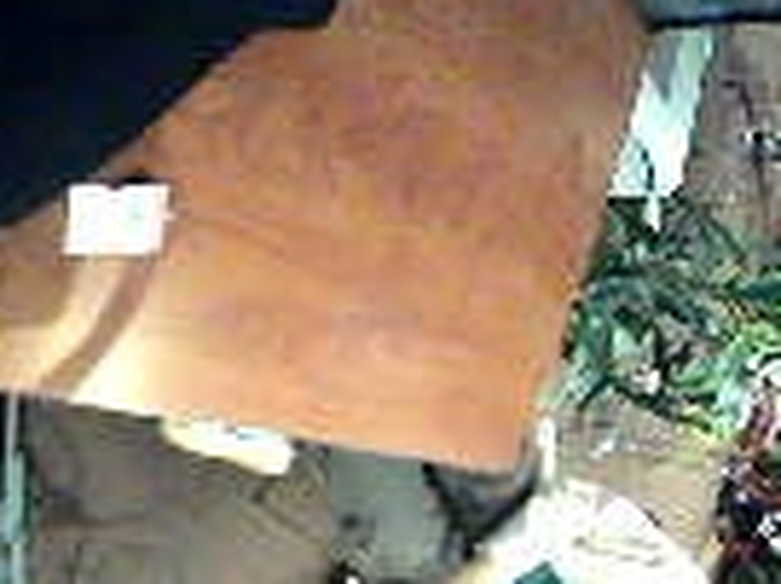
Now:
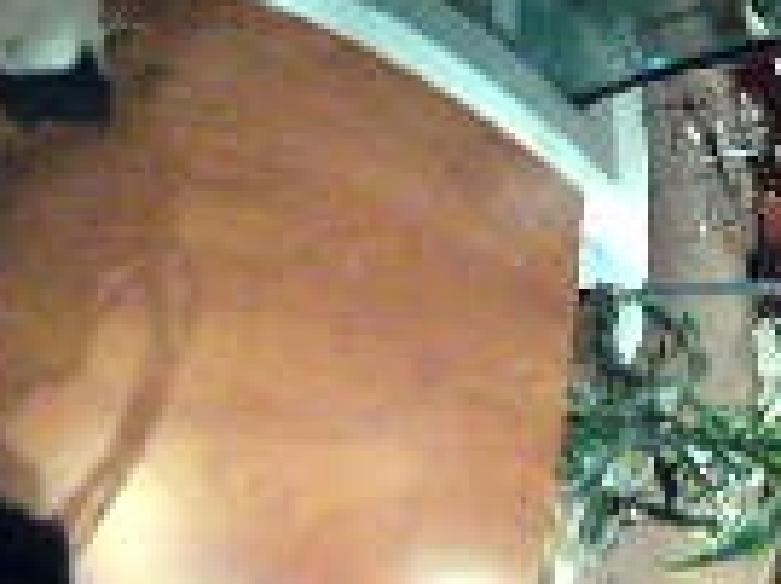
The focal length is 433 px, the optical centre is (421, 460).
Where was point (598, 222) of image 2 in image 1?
[645, 123]
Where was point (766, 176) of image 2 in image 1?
out of view
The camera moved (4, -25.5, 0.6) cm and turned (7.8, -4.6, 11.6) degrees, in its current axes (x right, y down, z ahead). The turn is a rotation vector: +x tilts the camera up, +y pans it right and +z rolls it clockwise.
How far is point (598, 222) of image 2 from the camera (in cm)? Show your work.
In image 1: (645, 123)
Lens distortion: too large to triangulate
Depth ≈ 85.7 cm
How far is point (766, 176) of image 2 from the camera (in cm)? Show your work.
In image 1: out of view, so can't triangulate
Depth ≈ 294.2 cm
